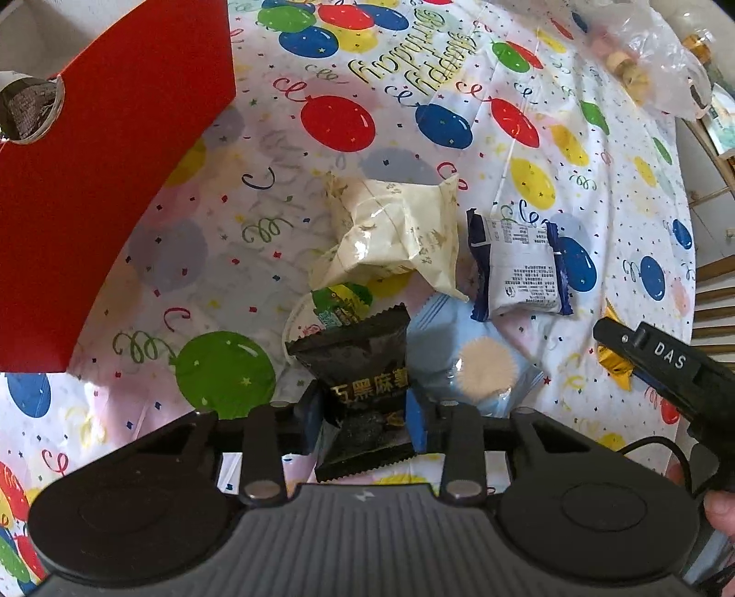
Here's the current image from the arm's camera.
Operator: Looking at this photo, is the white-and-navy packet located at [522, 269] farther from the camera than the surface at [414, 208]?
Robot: yes
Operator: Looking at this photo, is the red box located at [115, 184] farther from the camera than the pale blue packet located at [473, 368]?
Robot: no
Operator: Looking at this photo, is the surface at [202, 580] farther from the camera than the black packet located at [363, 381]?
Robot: no
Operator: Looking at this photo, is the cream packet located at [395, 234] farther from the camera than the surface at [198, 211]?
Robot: no
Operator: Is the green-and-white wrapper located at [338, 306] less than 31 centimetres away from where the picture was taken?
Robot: yes
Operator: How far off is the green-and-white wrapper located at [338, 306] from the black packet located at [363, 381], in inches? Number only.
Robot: 1.7
